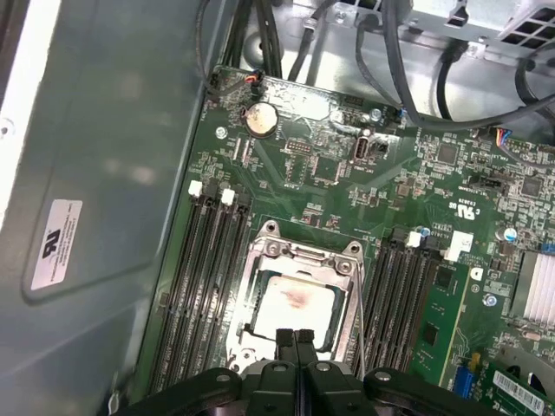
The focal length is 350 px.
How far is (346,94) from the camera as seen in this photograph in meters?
0.224

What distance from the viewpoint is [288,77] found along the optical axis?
23.7 cm

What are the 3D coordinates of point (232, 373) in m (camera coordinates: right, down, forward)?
(-0.014, 0.052, 0.111)

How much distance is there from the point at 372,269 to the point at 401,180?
0.199 ft

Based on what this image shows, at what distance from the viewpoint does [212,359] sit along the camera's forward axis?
8.69 inches

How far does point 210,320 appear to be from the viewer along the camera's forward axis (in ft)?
0.725

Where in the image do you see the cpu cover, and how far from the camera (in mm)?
(305,254), 217 mm

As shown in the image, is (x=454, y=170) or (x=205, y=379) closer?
(x=205, y=379)

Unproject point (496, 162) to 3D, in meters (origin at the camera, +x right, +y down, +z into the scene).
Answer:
(0.144, -0.032, 0.222)

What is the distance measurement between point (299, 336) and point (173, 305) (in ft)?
0.345

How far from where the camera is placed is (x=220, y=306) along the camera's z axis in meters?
0.221

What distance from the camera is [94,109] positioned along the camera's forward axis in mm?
115

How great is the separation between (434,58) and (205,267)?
211 millimetres

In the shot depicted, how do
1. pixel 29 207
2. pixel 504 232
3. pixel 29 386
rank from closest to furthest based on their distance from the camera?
pixel 29 207, pixel 29 386, pixel 504 232

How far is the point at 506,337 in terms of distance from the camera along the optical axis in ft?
0.720

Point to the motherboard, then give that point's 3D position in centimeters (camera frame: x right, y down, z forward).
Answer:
(329,174), at (3.5, -2.4, 22.3)

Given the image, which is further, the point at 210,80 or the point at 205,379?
the point at 210,80

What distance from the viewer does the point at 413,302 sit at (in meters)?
0.219

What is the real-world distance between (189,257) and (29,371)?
0.111m
